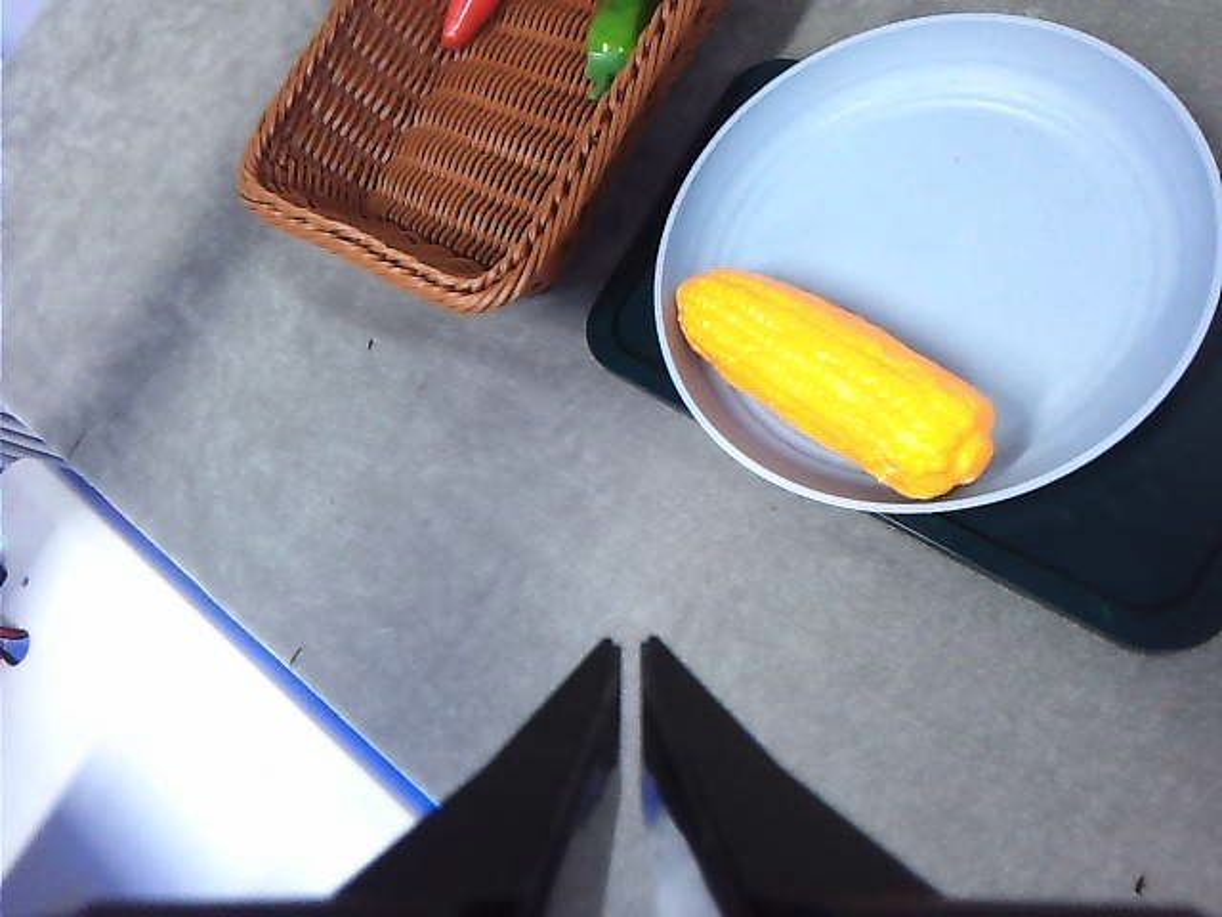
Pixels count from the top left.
<question>Could you tell me whether the orange-yellow corn would fit into a gap 3 in wide? Reply YES or NO.</question>
<answer>YES</answer>
<question>How long is the orange-yellow corn, measured along its longest visible side, in inches?</question>
<answer>5.2</answer>
<question>I'm trying to tell which is farther from the camera, the black tray or the brown wicker basket.</question>
<answer>brown wicker basket</answer>
<question>Estimate how far from the lens the plate is. Use inches.</question>
<answer>13.5</answer>
